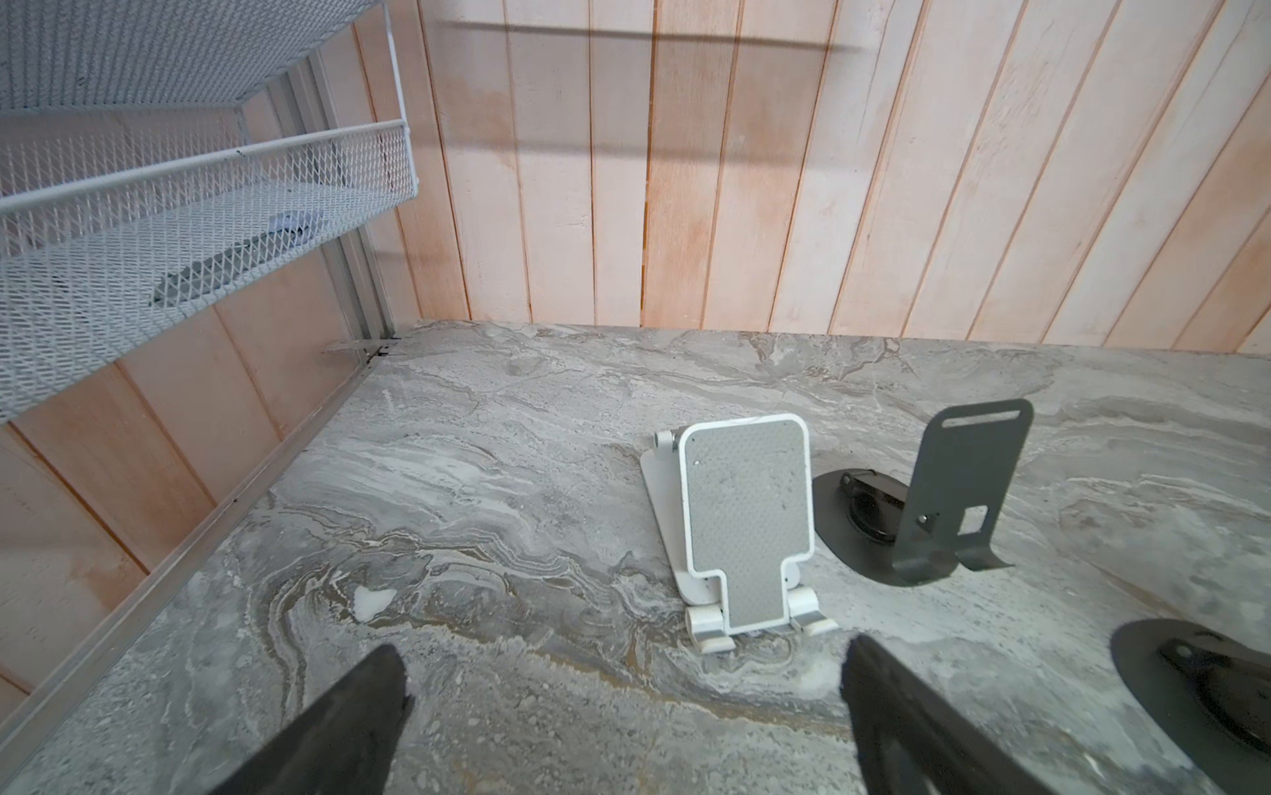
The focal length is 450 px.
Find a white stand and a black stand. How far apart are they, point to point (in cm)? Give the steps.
White stand: pixel (747, 524), depth ≈ 21.4 cm
Black stand: pixel (963, 489), depth ≈ 21.7 cm
Difference across the image ≈ 10.7 cm
Depth difference = 21.7 - 21.4 = 0.3 cm
Straight-line distance = √(difference across the image² + depth difference²) = √(10.7² + 0.3²) = 10.7 cm
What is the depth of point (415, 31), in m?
0.365
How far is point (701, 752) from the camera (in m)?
0.181
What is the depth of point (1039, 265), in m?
0.437
